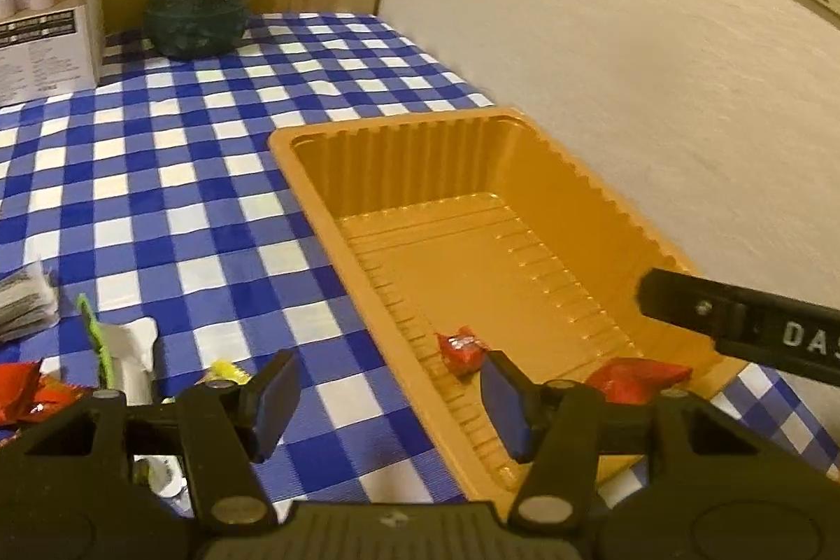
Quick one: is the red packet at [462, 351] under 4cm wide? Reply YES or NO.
YES.
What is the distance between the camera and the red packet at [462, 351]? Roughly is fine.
Roughly 28cm.
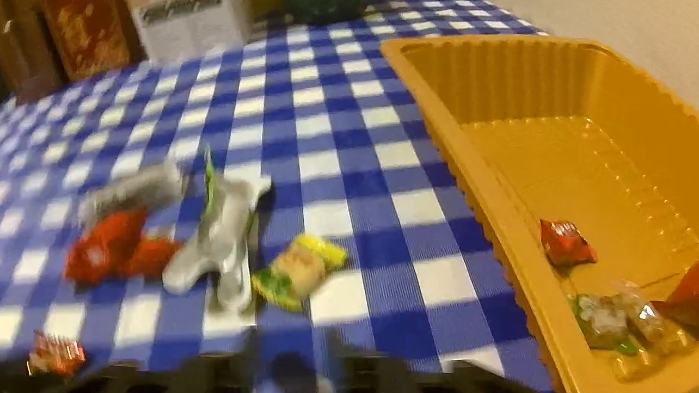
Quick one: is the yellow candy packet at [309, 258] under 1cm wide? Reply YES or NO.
NO.
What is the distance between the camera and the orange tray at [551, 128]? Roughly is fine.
Roughly 27cm.
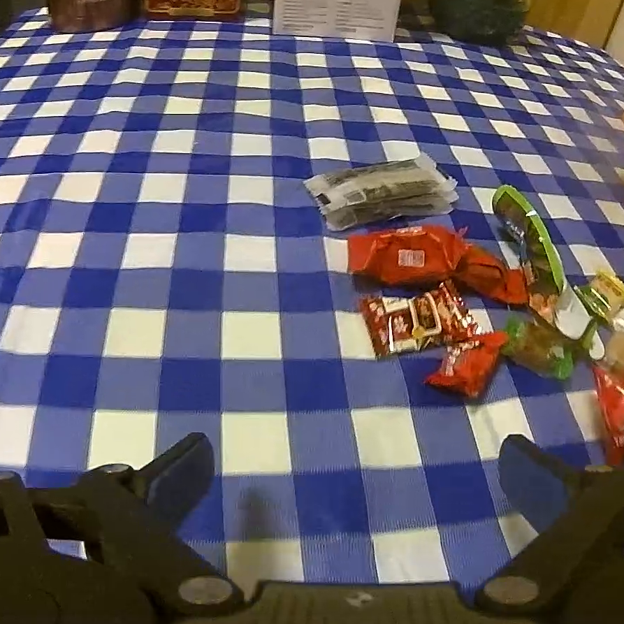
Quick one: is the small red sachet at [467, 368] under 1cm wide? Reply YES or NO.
NO.
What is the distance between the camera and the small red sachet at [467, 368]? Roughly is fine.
Roughly 23cm.
